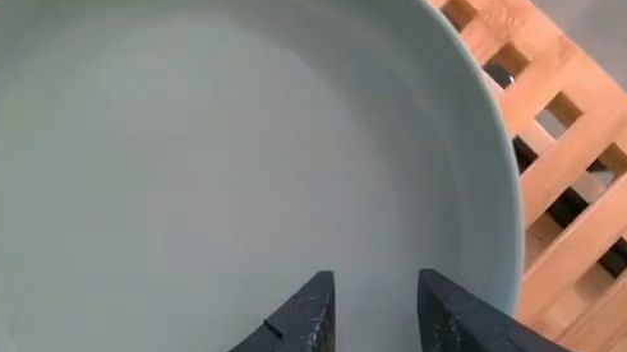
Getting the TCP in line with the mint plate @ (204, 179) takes 0.060 m left and 0.016 m up.
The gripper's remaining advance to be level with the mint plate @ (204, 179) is 0.050 m.
